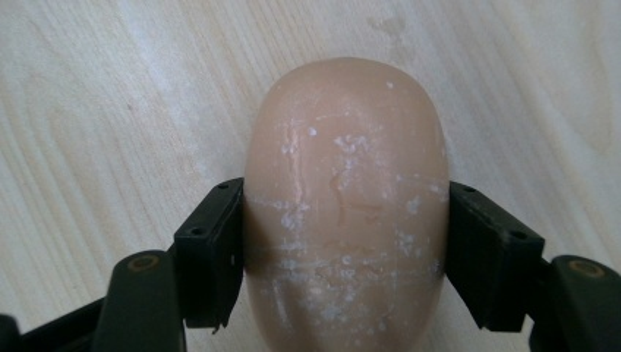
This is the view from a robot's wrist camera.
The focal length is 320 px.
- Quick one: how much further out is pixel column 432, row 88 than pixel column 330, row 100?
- 0.035 metres
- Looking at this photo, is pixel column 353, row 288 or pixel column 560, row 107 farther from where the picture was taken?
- pixel column 560, row 107
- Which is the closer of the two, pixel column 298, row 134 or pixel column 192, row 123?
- pixel column 298, row 134
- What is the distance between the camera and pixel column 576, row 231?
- 0.113 metres
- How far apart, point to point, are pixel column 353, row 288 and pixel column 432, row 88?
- 0.074 metres
